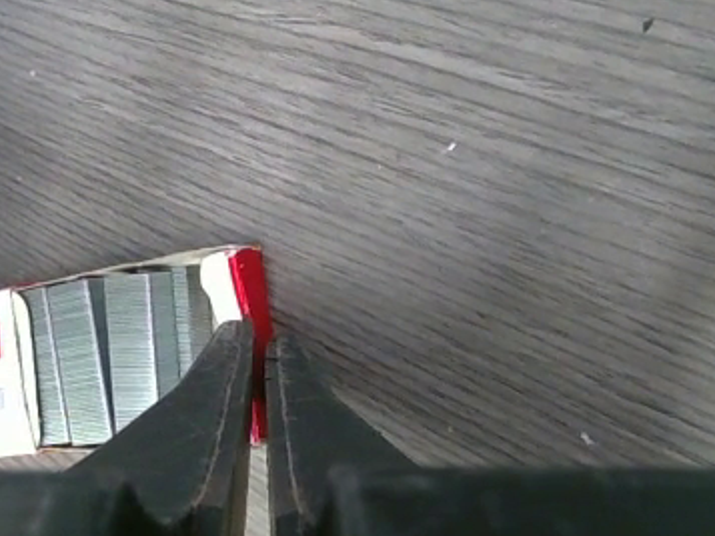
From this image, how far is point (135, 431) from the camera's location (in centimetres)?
9.0

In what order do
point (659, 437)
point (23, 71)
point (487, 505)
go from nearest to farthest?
1. point (487, 505)
2. point (659, 437)
3. point (23, 71)

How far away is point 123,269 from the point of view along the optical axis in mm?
165

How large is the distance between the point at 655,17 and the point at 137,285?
0.107 metres

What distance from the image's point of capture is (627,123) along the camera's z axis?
0.127 meters

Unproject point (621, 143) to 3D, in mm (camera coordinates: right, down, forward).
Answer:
(41, -20, 127)

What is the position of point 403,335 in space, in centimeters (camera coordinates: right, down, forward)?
(0.8, 1.2, 14.4)

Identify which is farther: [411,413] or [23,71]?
[23,71]

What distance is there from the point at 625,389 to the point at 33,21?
0.499 ft

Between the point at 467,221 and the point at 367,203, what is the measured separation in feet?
0.063

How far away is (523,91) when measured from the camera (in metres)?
0.133

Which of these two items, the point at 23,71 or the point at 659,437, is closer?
the point at 659,437

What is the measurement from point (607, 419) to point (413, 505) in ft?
0.331

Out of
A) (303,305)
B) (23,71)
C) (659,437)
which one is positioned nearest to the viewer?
(659,437)

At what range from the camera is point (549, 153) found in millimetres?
132

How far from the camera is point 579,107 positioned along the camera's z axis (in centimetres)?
12.9

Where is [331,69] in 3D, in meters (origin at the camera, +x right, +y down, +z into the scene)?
(-0.005, -0.038, 0.148)

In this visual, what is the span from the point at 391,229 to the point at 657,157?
4.5cm

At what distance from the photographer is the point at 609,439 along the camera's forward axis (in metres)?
0.130

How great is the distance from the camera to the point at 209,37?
6.25 inches

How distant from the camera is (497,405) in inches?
5.40

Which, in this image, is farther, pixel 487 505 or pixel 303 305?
pixel 303 305

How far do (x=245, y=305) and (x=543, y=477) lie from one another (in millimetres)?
120
